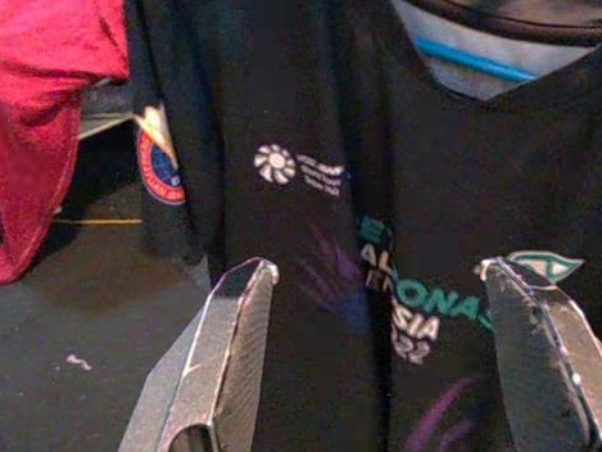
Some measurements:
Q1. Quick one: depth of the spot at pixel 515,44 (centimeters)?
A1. 25

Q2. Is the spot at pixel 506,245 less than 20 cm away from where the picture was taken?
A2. no

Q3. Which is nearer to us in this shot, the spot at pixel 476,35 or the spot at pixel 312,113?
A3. spot at pixel 476,35

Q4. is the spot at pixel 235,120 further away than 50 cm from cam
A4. no

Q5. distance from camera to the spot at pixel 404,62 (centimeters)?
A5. 27

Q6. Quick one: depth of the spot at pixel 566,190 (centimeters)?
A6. 26

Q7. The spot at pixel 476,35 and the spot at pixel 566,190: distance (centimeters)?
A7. 9

